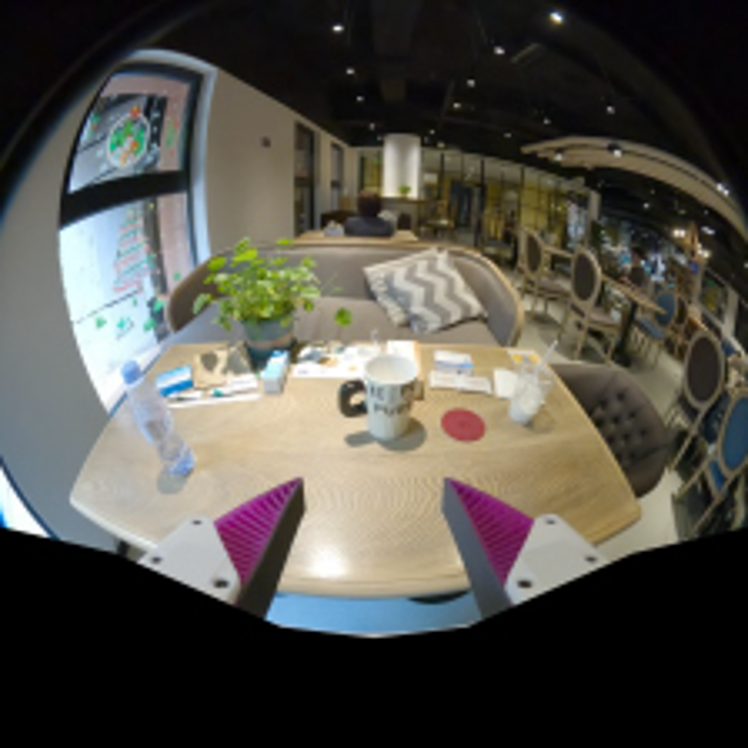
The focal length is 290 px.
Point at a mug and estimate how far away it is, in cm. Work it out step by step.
Location: (382, 412)
Endpoints: (369, 430), (384, 355)
Size in the image = √((384 − 369)² + (430 − 355)²) = 76 px
Physical size ≈ 13.3 cm
Depth = focal length × physical size / size in the image = 290 × 13.3 / 76 = 50.8 cm
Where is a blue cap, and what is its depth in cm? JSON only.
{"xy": [131, 372], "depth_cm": 29.3}
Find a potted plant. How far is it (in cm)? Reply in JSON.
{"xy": [262, 295], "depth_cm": 59.3}
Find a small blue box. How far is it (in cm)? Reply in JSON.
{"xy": [175, 379], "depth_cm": 58.2}
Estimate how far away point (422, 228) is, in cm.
512.9
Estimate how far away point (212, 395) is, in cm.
58.0
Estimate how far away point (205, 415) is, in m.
0.530
